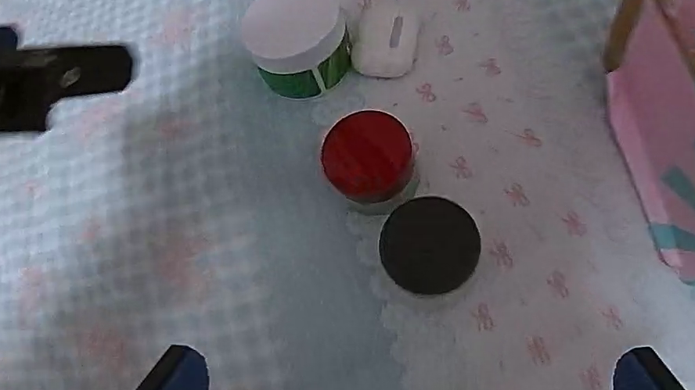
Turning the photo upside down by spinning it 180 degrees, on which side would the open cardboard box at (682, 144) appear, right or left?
left
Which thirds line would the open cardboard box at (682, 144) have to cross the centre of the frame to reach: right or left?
left
